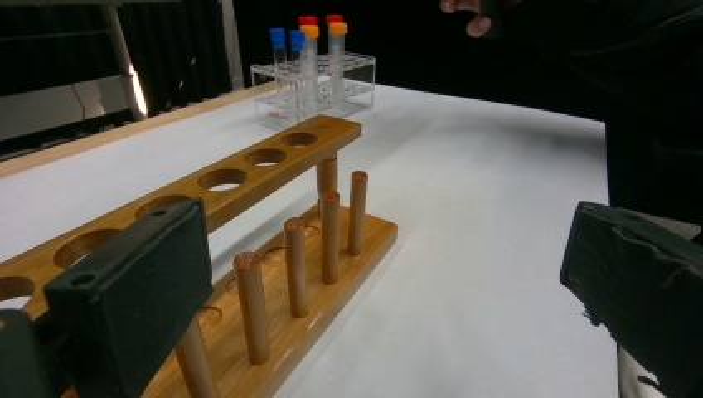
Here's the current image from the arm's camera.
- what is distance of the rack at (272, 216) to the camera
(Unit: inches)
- Roughly 11.6 inches.
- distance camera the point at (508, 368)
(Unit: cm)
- 18.3 centimeters.
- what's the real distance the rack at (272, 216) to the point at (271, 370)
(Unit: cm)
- They're about 14.9 centimeters apart.
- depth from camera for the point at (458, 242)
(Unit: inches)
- Roughly 10.7 inches from the viewpoint.
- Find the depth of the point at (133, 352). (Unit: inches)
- Approximately 2.3 inches.
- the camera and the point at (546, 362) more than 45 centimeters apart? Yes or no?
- no
